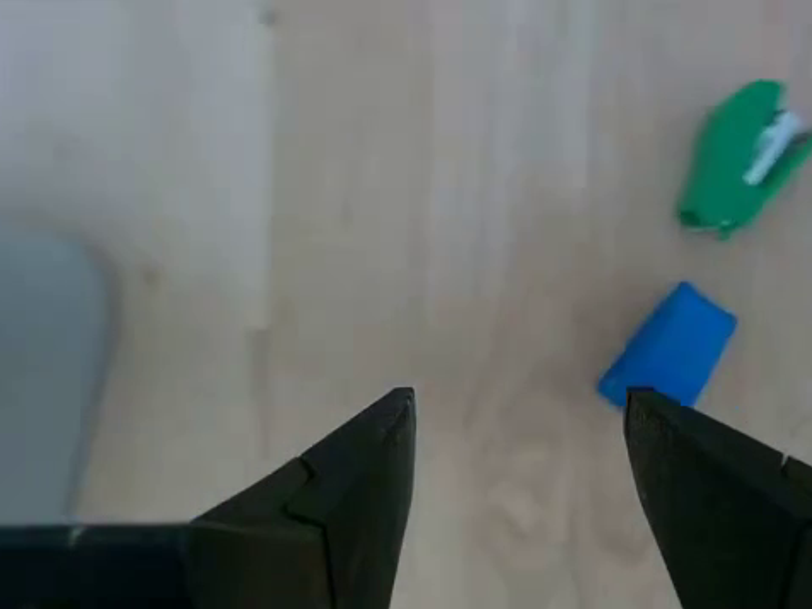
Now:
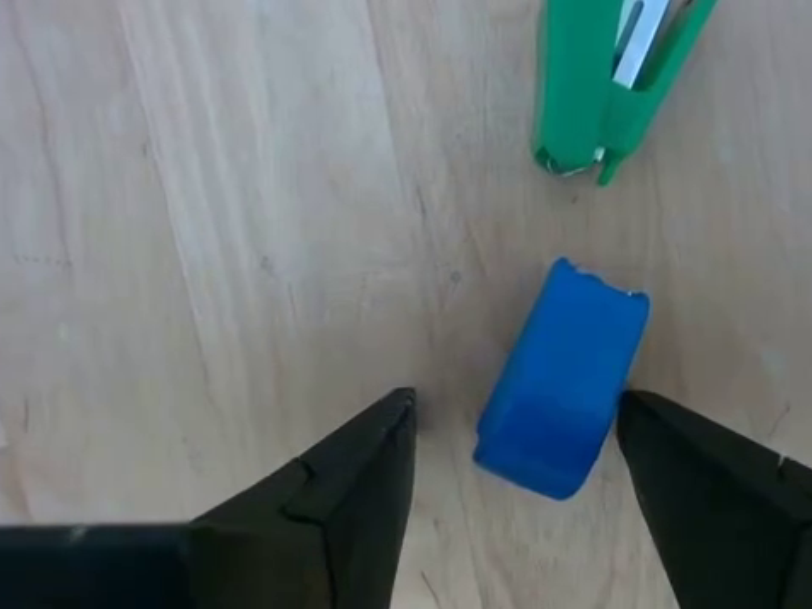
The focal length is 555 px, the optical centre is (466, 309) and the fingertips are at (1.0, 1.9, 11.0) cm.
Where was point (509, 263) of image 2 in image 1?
[646, 280]
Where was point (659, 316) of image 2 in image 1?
[735, 338]
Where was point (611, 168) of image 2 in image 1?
[730, 232]
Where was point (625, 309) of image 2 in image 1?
[719, 323]
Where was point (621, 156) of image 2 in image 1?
[738, 225]
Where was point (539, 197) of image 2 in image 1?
[675, 242]
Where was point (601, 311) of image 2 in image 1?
[703, 321]
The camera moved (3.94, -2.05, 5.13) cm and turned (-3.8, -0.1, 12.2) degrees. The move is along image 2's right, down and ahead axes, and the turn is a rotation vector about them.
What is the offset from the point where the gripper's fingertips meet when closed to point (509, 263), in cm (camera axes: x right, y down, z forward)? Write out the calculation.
Same point in image 1: (646, 280)
Lens distortion: small
Corrected for the turn = (646, 280) rotated by (3.8, 0.1, -12.2) degrees = (634, 205)
Disparity in x = 634 - 509 = 125 px
Pixels from centre = 634 - 466 = 168 px
Depth = (focal length * move right - pixels from centre * move ahead) / disparity = (555 * 3.94 - 168 * 5.13) / 125 = (2186.7 - 861.84) / 125 = 1324.86 / 125 = 10.6 cm
Right of the camera = (x - centre x) * depth / focal length = (509 - 466) * 10.6 / 555 = 0.8 cm
Down from the camera = (y - centre y) * depth / focal length = (263 - 309) * 10.6 / 555 = -0.9 cm
Offset = (right, down, depth) - fingertips = (0.8, -0.9, 10.6) - (1.0, 1.9, 11.0) = (-0.2, -2.8, -0.4) cm
Between the fingers? no
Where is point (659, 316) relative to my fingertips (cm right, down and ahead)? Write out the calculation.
Same point in image 1: (735, 338)
Lens distortion: small
Corrected for the turn = (735, 338) rotated by (3.8, 0.1, -12.2) degrees = (733, 244)
Disparity in x = 733 - 659 = 74 px
Pixels from centre = 733 - 466 = 267 px
Depth = (focal length * move right - pixels from centre * move ahead) / disparity = (555 * 3.94 - 267 * 5.13) / 74 = (2186.7 - 1369.71) / 74 = 816.99 / 74 = 11.0 cm
Right of the camera = (x - centre x) * depth / focal length = (659 - 466) * 11.0 / 555 = 3.8 cm
Down from the camera = (y - centre y) * depth / focal length = (316 - 309) * 11.0 / 555 = 0.1 cm
Offset = (right, down, depth) - fingertips = (3.8, 0.1, 11.0) - (1.0, 1.9, 11.0) = (2.8, -1.8, 0.0) cm
Between the fingers? maybe
